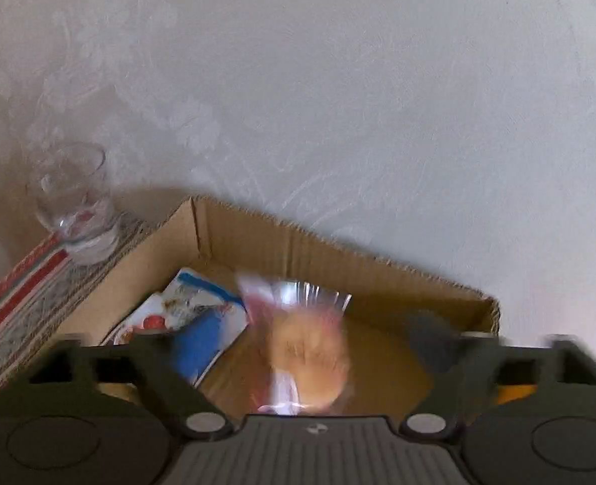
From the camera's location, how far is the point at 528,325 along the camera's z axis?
0.24 meters

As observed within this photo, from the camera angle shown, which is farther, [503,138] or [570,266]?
[570,266]

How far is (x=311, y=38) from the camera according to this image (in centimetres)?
18.8

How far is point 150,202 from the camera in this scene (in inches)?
13.58

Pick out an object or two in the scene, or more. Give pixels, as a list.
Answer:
- cake [307, 350]

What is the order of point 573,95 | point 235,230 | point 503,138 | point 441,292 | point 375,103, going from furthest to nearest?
1. point 235,230
2. point 441,292
3. point 375,103
4. point 503,138
5. point 573,95

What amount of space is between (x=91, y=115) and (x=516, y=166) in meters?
0.36

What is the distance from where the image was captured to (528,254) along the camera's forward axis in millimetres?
208

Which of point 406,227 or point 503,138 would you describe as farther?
point 406,227

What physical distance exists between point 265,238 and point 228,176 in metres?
0.06

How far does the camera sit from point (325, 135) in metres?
0.22

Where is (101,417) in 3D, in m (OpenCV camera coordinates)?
(-0.035, 0.031, 0.054)

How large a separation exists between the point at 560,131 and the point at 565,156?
0.01 m

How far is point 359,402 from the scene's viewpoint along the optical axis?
241 millimetres

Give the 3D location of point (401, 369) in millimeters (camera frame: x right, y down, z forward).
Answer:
(77, 97, 263)

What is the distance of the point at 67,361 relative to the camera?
0.07m

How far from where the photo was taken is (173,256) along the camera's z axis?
0.983 ft

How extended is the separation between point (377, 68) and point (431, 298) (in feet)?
0.51
